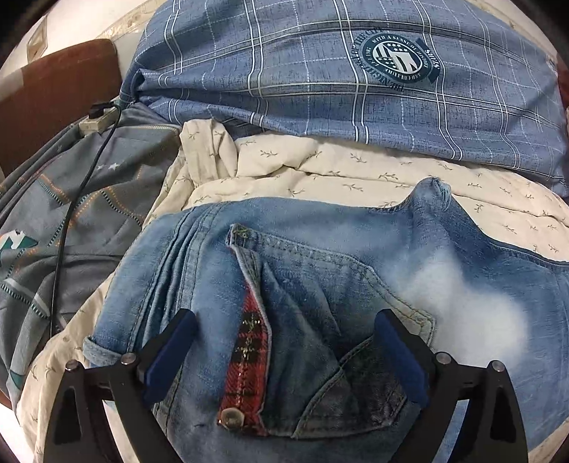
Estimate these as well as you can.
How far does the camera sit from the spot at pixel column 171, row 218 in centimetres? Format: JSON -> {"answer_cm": 15.2}
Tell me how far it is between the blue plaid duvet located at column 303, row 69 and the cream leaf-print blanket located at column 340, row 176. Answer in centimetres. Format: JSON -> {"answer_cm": 18.5}
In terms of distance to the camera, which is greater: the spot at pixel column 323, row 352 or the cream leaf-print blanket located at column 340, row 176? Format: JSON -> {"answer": "cream leaf-print blanket located at column 340, row 176"}
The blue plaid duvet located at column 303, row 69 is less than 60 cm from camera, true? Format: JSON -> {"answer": true}
